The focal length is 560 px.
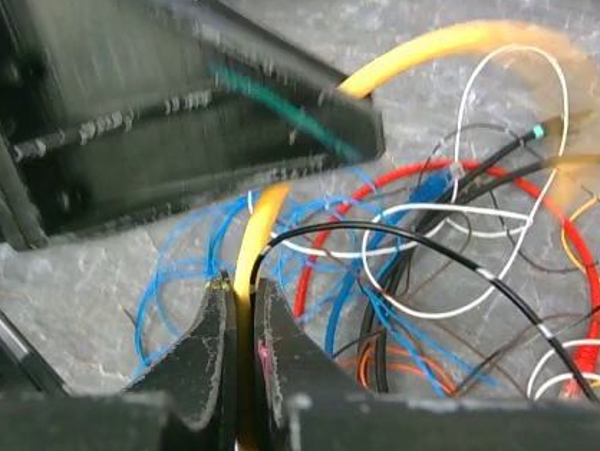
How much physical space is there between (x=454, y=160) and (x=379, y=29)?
147mm

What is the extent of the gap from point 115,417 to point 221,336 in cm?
6.9

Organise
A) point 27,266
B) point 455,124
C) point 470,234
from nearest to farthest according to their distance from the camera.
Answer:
1. point 470,234
2. point 455,124
3. point 27,266

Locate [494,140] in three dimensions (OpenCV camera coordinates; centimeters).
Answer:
(14.5, -6.4, 43.2)

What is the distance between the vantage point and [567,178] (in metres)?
0.41

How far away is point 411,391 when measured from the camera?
0.37m

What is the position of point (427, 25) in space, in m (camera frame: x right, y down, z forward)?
(0.109, -0.172, 0.487)

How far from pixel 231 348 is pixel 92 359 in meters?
0.37

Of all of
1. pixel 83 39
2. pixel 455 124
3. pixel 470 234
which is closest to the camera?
pixel 83 39

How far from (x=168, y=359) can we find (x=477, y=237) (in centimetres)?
34.5

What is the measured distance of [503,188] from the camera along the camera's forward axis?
41.3 centimetres

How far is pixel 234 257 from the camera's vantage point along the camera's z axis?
437 millimetres

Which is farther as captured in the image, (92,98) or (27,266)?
(27,266)

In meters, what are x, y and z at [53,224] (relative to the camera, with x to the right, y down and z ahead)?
(-0.054, 0.000, 0.119)

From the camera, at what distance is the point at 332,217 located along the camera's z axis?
0.43 m

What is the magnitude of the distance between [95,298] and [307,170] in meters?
0.37

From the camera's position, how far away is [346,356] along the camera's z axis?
15.21 inches

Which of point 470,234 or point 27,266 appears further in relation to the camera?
point 27,266

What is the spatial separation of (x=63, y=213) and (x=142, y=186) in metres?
0.02

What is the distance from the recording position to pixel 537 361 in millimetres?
363

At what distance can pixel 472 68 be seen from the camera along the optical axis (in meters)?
0.46

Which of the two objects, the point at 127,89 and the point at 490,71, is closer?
the point at 127,89

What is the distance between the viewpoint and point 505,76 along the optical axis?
45.1 centimetres
